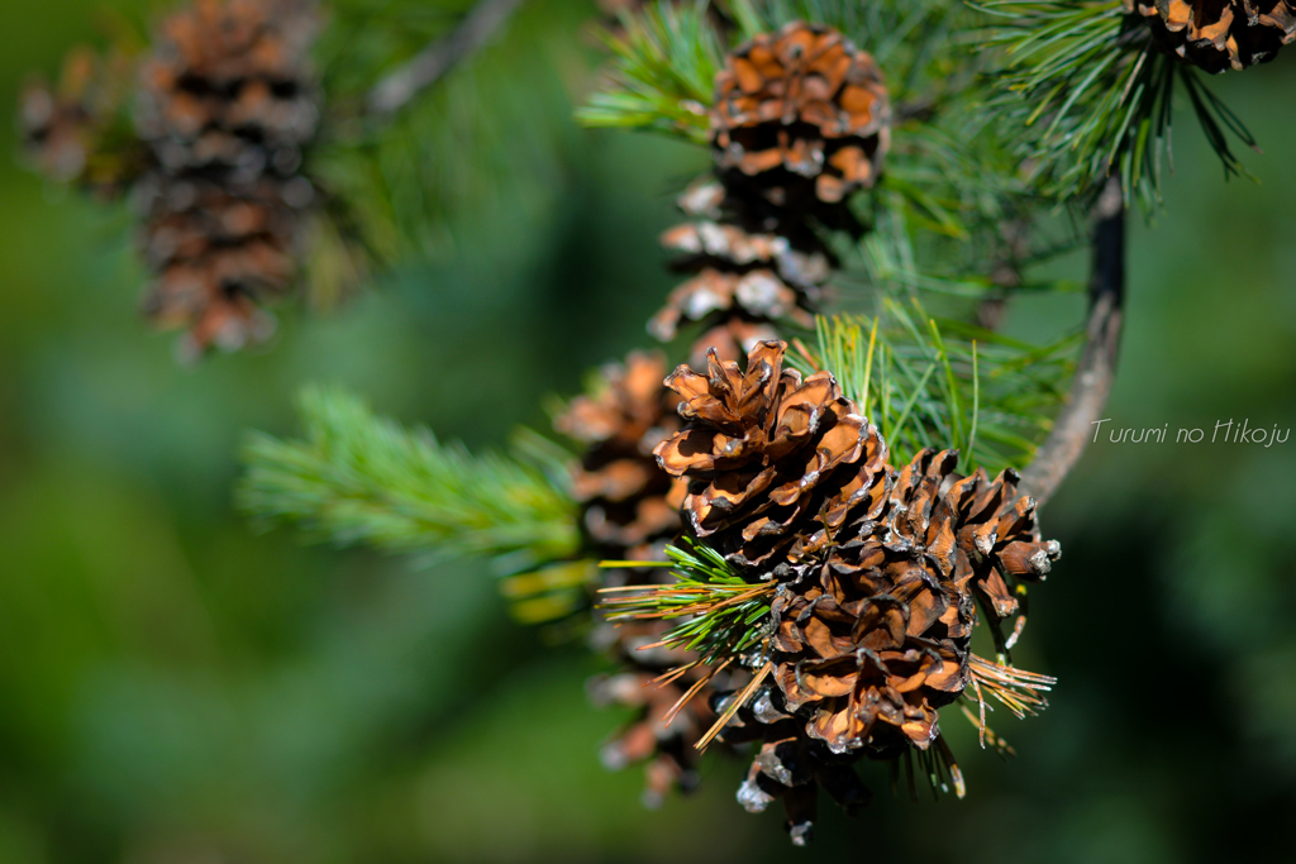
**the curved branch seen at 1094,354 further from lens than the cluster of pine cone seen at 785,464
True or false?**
True

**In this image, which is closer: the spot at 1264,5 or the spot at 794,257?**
The spot at 1264,5 is the nearer one.

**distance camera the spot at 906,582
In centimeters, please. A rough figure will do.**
Somewhere near 15 centimeters.

